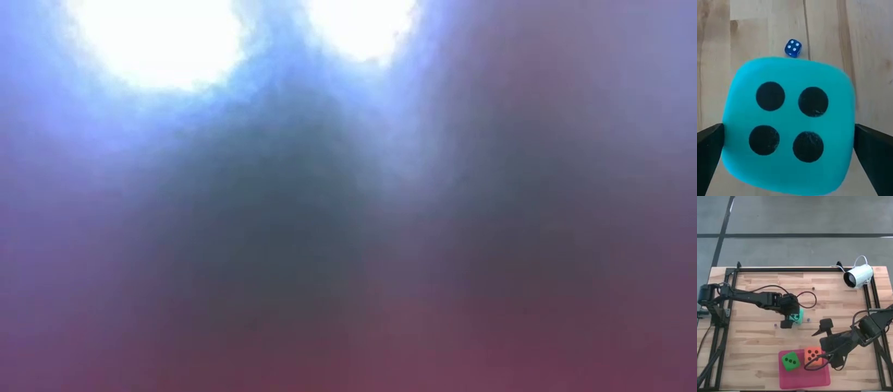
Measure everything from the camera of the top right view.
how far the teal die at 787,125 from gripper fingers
1.2 centimeters

